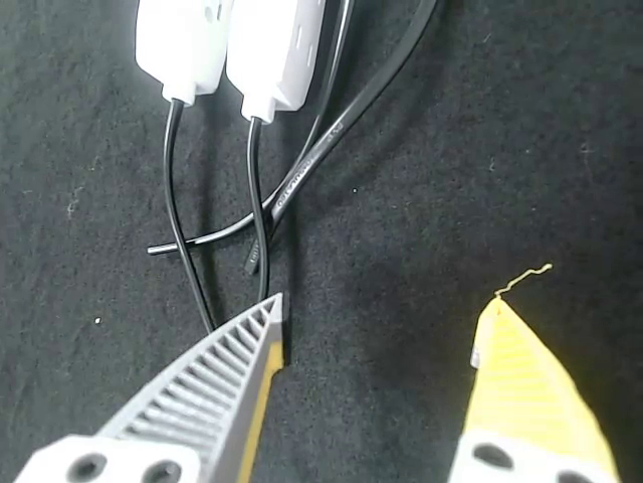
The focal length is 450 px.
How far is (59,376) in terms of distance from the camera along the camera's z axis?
0.20m

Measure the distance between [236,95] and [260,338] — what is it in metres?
0.11

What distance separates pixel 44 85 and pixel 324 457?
22.3 centimetres

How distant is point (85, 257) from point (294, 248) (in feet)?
0.34

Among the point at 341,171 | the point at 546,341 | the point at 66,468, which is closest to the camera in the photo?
the point at 66,468

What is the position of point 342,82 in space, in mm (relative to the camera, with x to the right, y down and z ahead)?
(8, -59, 167)

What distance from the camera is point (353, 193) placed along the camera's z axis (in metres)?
0.16

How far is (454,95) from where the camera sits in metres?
0.15

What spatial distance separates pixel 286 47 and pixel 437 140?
0.06 metres

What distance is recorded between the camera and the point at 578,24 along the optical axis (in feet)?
0.46

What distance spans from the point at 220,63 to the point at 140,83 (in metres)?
0.05

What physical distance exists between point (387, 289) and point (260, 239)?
0.05 m

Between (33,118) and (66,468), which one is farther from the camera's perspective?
(33,118)

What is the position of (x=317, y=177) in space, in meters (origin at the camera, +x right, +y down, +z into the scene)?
(-0.001, -0.024, 0.165)

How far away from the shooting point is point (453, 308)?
14.1 centimetres

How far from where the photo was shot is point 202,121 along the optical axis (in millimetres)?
191

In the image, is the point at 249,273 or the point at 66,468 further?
the point at 249,273

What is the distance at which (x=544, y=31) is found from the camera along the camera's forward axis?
0.471 feet

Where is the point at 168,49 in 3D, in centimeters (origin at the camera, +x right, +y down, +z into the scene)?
(-5.5, -7.0, 16.4)

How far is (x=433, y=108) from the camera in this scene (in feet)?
0.50

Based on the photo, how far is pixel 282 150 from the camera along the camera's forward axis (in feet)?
0.57

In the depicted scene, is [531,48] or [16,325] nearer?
[531,48]

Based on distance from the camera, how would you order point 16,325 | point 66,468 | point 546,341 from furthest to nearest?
point 16,325
point 546,341
point 66,468
